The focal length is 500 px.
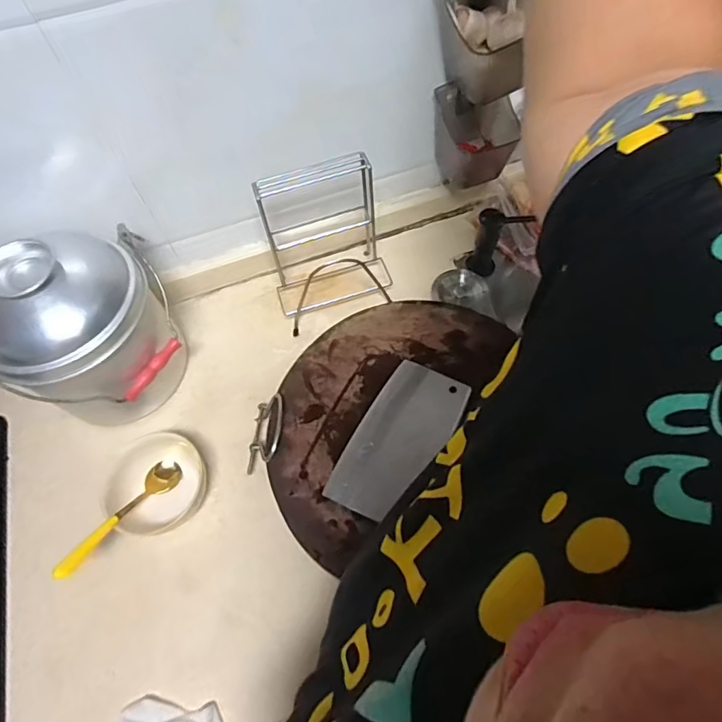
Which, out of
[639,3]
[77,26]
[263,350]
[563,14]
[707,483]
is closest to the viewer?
[707,483]

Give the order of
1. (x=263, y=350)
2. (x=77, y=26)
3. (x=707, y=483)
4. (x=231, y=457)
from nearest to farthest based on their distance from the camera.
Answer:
(x=707, y=483)
(x=77, y=26)
(x=231, y=457)
(x=263, y=350)

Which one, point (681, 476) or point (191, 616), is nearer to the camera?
point (681, 476)

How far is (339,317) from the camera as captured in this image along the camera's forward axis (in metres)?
0.751

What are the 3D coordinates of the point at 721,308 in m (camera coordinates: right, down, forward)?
(0.122, -0.018, 0.164)

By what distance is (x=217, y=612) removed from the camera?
0.591m

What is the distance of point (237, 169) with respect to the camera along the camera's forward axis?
2.177 ft

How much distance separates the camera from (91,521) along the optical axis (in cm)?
62.7

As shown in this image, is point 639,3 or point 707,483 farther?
point 639,3

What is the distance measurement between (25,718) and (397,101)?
0.848 m

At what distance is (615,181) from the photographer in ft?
0.721

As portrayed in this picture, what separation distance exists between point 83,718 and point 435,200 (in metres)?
0.803

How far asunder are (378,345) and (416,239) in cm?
23.1

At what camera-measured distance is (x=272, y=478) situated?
60.3cm

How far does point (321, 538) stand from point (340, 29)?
0.591m

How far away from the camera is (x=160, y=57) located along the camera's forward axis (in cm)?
51.8

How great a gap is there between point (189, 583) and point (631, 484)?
22.56 inches

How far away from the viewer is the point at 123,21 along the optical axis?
47.7 cm

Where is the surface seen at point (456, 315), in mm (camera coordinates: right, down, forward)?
(134, -65, 688)

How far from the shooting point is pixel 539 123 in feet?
0.945

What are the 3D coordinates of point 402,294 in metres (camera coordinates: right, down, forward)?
(0.065, -0.105, 0.773)

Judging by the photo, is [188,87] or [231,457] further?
[231,457]

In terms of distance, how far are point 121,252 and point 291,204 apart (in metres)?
0.219
